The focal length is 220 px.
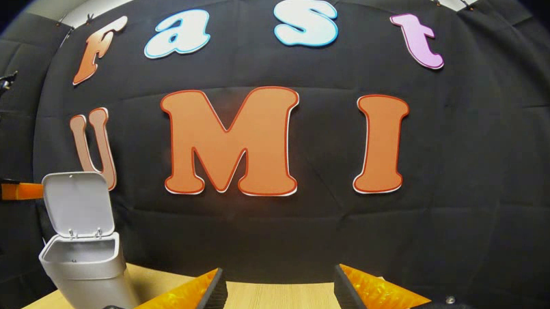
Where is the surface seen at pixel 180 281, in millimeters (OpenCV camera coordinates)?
(-341, 506, 596)

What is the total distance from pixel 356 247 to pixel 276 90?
23.63 inches

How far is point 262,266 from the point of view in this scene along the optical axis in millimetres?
619

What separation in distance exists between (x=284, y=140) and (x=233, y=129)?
139 mm

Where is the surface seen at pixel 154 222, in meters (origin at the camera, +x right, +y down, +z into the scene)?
(-0.399, 0.244, 0.605)

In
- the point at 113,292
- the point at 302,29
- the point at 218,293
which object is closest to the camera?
the point at 218,293

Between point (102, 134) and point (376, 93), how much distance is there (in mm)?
837

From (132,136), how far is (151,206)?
26.2cm

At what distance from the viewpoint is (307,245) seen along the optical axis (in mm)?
613

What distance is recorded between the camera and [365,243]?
2.004 feet

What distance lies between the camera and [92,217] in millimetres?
413

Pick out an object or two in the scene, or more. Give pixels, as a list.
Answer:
- white desktop bin [87,277]

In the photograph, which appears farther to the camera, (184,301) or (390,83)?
(390,83)

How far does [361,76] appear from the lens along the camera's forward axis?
56.3 cm

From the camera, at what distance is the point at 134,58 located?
0.562m

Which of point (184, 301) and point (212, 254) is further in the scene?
point (212, 254)

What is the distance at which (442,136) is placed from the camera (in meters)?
0.575

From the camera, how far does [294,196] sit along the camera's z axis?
597mm
